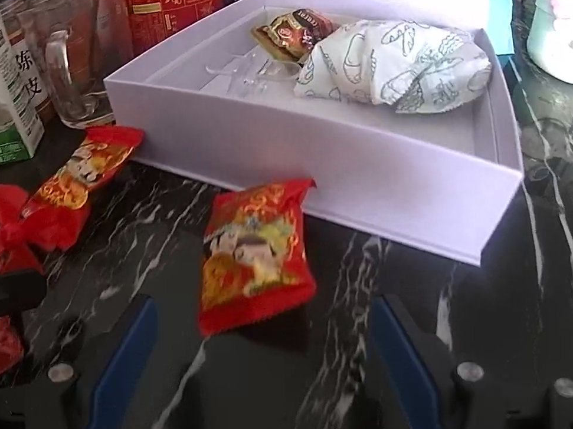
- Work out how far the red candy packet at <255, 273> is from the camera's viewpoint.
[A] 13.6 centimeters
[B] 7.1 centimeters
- A
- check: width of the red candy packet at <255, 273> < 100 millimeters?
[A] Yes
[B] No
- A
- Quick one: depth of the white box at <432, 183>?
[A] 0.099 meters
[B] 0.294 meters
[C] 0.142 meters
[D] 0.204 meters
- C
